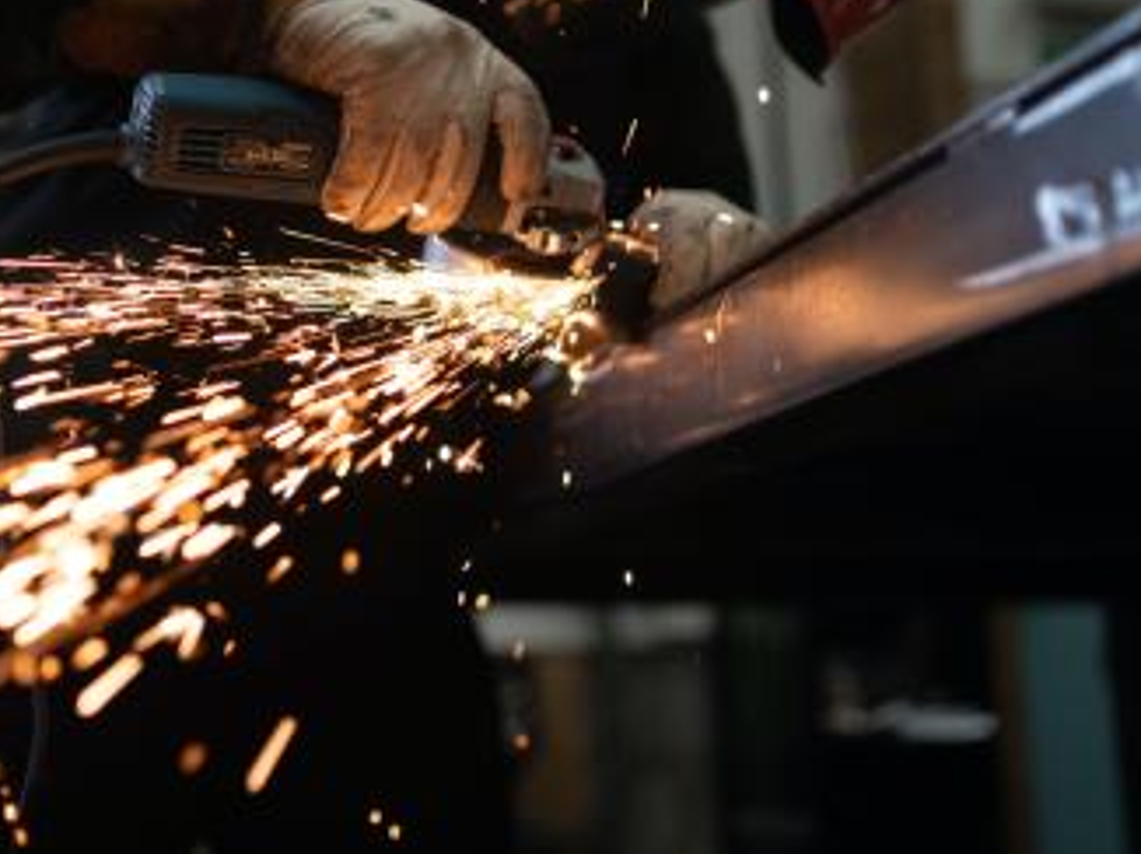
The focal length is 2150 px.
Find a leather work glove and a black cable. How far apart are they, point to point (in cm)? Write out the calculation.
Leather work glove: at (411, 103), depth ≈ 101.5 cm
Black cable: at (29, 169), depth ≈ 106.6 cm
Offset in the image plane ≈ 19.2 cm
Depth offset = 106.6 − 101.5 = 5.1 cm
Straight-line distance = √(offset in the image plane² + depth offset²) = √(19.2² + 5.1²) = 19.9 cm
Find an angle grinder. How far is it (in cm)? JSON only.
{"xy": [299, 166], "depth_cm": 102.1}
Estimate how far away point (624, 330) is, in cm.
105.0
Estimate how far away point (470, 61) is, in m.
1.04
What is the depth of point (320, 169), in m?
1.03
